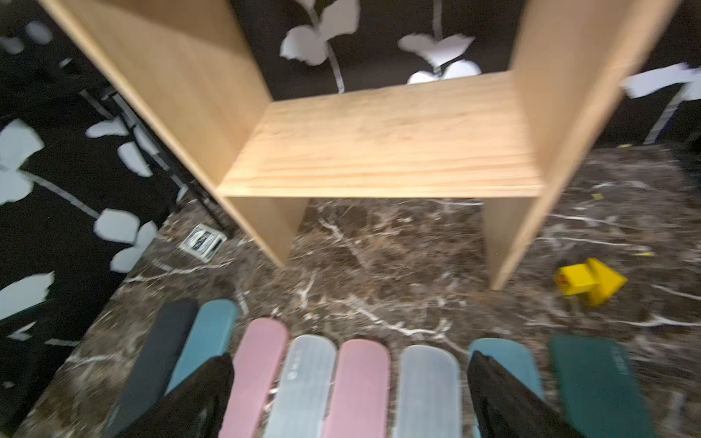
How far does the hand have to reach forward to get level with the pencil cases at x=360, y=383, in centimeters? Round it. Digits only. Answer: 16
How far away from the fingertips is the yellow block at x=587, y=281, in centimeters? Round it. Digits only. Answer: 41
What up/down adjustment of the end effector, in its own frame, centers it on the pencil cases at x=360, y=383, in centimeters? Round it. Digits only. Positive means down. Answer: 26
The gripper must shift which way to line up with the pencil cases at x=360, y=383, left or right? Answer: right
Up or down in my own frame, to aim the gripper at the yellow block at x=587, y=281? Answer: down
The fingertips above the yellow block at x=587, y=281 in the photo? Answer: no
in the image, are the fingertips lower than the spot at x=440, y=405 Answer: no
